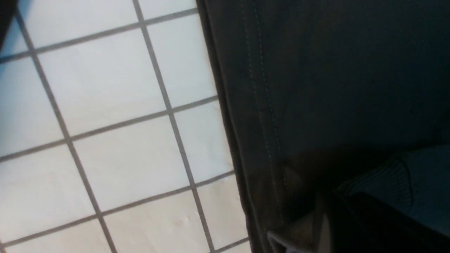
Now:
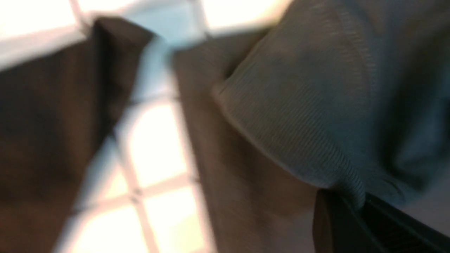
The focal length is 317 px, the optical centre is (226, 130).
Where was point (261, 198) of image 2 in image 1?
out of view
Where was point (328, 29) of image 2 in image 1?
out of view
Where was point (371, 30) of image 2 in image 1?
out of view
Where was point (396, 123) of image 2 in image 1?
out of view
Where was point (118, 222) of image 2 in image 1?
out of view
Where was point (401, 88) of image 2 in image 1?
out of view
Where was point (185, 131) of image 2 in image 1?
out of view
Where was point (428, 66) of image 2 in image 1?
out of view
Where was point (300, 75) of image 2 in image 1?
out of view
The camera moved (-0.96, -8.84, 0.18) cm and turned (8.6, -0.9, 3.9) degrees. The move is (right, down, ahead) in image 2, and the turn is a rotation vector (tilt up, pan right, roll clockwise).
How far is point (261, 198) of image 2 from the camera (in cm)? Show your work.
Match in image 1: out of view, so can't triangulate
Depth ≈ 14.6 cm
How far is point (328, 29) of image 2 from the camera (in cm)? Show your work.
Match in image 1: out of view, so can't triangulate
Depth ≈ 13.9 cm
